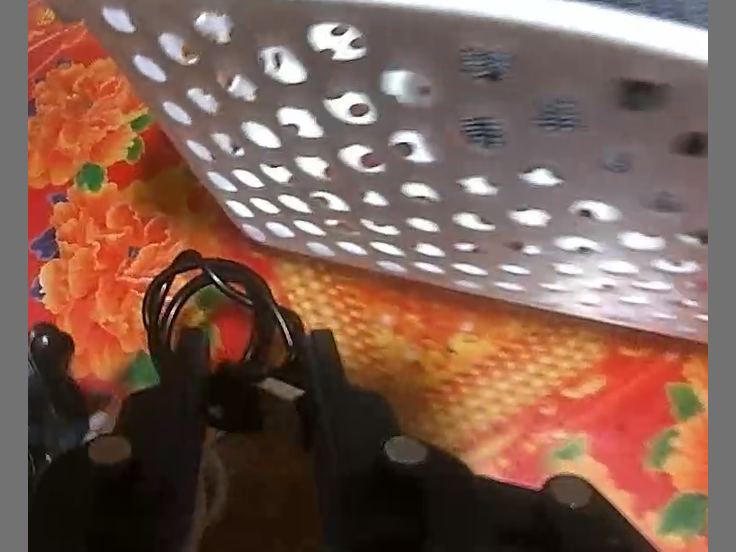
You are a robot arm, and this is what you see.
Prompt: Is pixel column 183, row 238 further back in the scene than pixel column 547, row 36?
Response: yes

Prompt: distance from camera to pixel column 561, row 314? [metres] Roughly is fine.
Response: 0.17

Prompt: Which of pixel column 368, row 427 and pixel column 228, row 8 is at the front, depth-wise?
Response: pixel column 228, row 8

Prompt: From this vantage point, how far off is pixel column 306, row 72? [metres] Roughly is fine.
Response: 0.09

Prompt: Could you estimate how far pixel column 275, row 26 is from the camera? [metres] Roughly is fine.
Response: 0.08

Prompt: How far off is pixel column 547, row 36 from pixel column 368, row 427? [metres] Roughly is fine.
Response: 0.07

